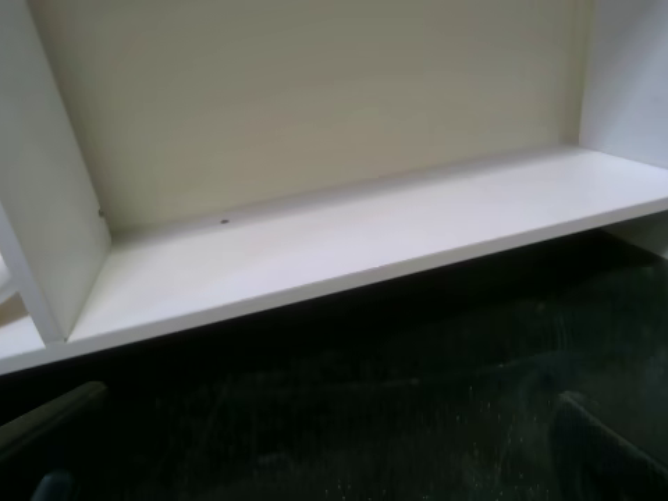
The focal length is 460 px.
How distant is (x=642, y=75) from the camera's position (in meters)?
0.432

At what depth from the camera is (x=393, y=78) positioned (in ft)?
1.524

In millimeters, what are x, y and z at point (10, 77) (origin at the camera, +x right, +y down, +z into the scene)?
(-223, -119, 312)

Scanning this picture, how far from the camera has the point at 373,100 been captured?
0.470 metres

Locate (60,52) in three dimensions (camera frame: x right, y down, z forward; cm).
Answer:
(-23.6, -17.1, 39.1)

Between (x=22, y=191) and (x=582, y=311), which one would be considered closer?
(x=22, y=191)

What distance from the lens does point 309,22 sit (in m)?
0.425

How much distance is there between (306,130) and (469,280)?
22.0cm

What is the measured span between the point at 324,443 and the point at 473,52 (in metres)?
0.408

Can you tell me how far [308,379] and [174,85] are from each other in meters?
0.292

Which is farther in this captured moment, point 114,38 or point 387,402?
point 114,38

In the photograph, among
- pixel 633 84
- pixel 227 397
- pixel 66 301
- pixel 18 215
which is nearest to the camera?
pixel 18 215

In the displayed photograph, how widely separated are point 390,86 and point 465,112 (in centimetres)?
9.3

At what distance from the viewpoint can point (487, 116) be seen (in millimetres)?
507

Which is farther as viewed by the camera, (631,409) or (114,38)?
(114,38)

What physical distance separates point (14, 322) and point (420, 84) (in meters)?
0.418

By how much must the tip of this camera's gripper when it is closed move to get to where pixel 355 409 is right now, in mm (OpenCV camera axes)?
(14, 80, 215)

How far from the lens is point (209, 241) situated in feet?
1.354

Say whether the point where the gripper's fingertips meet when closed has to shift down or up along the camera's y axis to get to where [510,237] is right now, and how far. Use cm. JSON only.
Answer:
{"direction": "up", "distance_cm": 4.0}

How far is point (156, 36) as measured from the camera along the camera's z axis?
15.82 inches

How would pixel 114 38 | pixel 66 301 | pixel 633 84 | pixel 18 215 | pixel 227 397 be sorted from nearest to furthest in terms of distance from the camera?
pixel 18 215 → pixel 66 301 → pixel 227 397 → pixel 114 38 → pixel 633 84

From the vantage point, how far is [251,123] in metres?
0.450

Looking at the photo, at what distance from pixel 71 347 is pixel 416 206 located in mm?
293

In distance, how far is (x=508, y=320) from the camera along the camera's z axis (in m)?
0.370

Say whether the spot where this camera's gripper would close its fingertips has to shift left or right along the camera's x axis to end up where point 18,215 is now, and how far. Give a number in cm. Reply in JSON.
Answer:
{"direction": "left", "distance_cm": 19.4}

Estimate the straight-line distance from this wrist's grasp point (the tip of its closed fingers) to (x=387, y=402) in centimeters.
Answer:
23.3

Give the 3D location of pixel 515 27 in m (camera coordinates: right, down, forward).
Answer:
(0.189, -0.233, 0.472)
